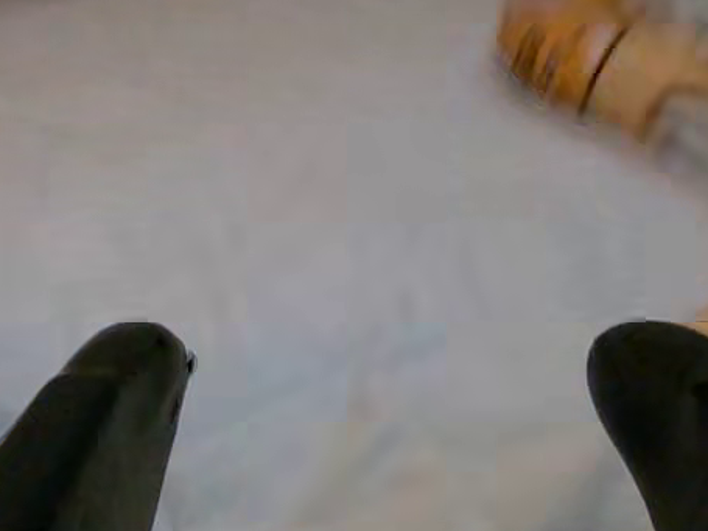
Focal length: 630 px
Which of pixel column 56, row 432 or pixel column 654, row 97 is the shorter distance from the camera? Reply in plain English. It looks like pixel column 56, row 432 is nearer.
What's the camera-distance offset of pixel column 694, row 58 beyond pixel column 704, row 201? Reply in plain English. That's about 57 millimetres.
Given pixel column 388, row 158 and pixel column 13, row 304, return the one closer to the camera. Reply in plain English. Pixel column 13, row 304 is closer to the camera.
